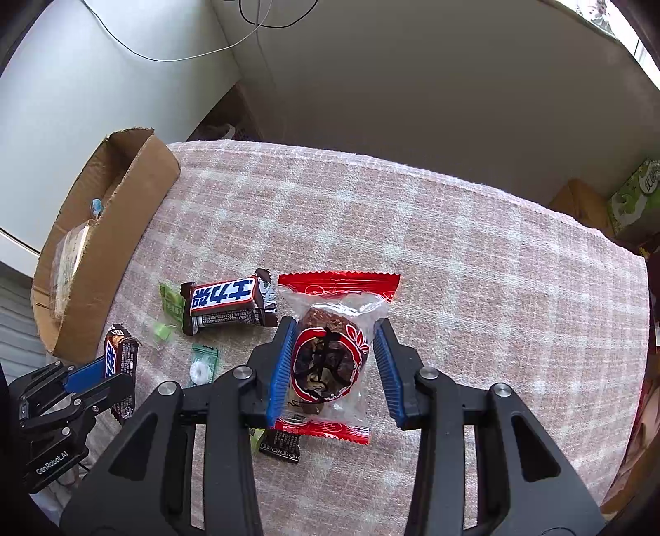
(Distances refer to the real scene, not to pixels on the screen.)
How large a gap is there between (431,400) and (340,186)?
17.2 cm

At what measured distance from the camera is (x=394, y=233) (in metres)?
0.182

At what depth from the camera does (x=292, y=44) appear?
0.404 meters

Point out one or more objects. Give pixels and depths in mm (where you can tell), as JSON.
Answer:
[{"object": "dark round cake", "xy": [330, 359], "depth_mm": 98}, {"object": "green carton", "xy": [635, 198]}, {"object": "small black sachet", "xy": [283, 443], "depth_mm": 132}]

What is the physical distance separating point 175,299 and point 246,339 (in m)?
0.066

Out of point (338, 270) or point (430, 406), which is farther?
point (338, 270)

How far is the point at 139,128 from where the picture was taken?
19.1 centimetres

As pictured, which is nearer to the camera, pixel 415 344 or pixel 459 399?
pixel 459 399

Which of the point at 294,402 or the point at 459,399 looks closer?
the point at 459,399

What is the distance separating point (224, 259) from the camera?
192 mm

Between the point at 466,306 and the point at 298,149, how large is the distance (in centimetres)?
20.0

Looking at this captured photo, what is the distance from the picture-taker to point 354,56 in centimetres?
40.4

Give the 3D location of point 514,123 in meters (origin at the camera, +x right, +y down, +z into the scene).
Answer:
(0.412, -0.312, 0.401)

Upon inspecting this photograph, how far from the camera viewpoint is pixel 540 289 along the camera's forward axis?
149 millimetres

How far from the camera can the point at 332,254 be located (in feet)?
0.596

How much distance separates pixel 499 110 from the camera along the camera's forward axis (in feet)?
1.289

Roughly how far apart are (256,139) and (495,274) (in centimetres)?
81.8

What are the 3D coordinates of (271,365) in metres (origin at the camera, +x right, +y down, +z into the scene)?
(-0.021, 0.036, 0.081)
